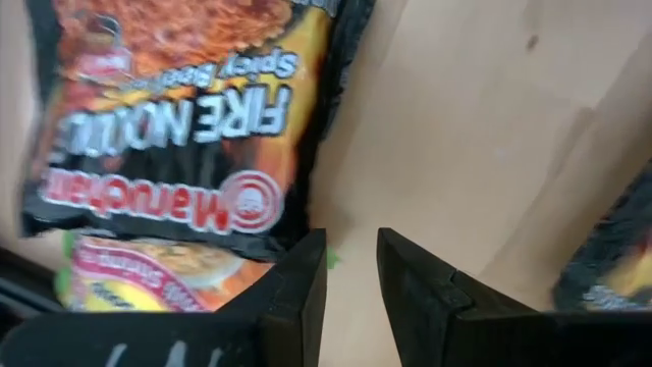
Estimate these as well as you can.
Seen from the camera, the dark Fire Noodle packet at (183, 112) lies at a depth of 13 centimeters.
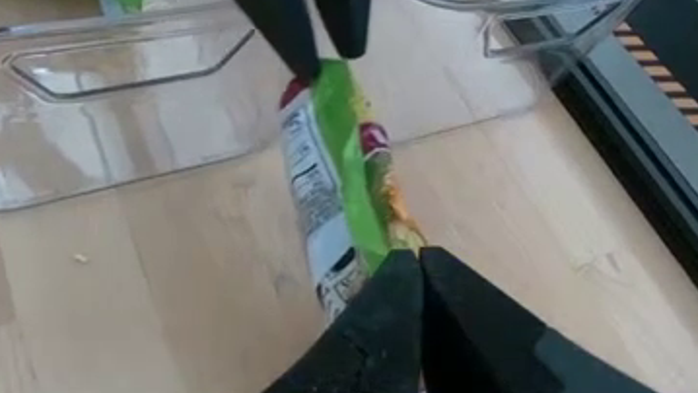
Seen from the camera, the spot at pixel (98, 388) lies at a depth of 22 centimeters.
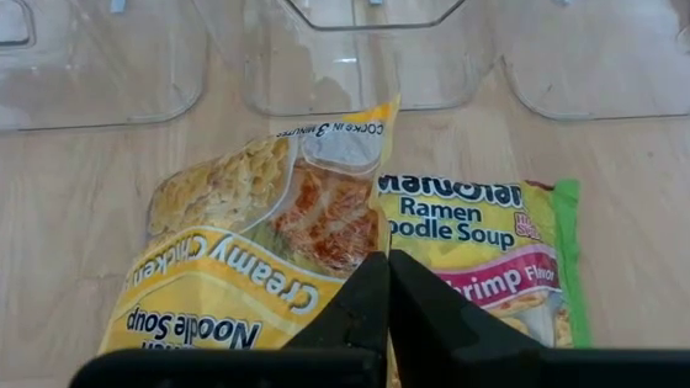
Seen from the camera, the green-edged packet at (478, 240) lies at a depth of 17 centimeters.
